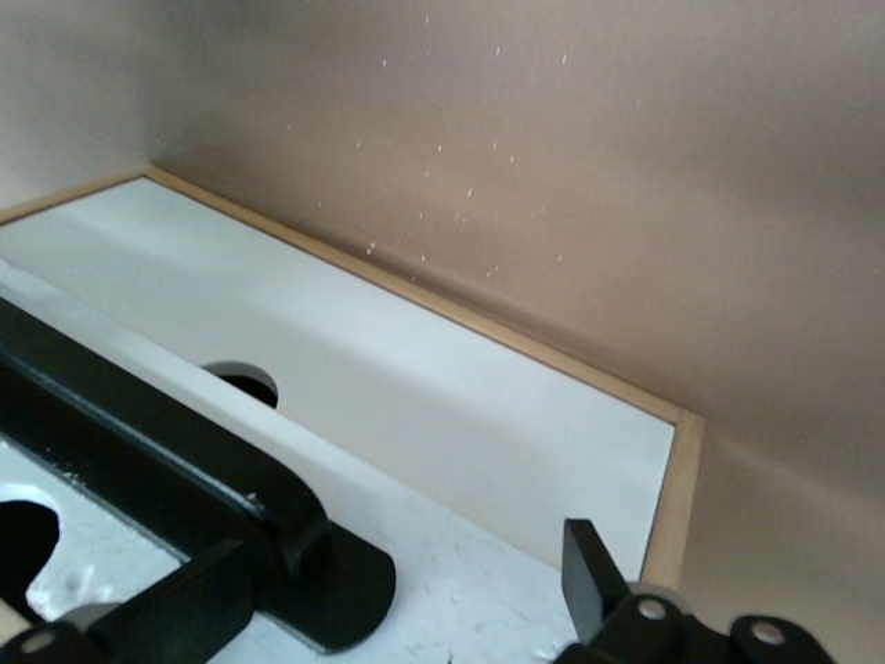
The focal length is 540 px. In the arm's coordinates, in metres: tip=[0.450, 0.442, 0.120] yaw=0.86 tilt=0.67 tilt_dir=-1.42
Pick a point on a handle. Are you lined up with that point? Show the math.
Handle: at (166, 472)
Where the gripper would land if it went straight down: (410, 529)
Gap right in the picture ≈ -0.064 m
Gap up in the picture ≈ 0.023 m
Picture right, in the arm's axes = (cos(yaw), sin(yaw)) = (cos(0.86), sin(0.86)) = (0.652, 0.758)
Picture up, in the arm's axes = (-sin(yaw), cos(yaw)) = (-0.758, 0.652)
Move = gap right · picture right + gap up · picture up = -0.064 · (0.652, 0.758) + 0.023 · (-0.758, 0.652) = (-0.059, -0.034) m
New position = tip + move = (0.450, 0.442) + (-0.059, -0.034) = (0.391, 0.408) m
Distance to move = √((-0.059)² + (-0.034)²) = 0.068 m
Lined up (within 0.02 m)? 0.068 ≥ 0.02, so no
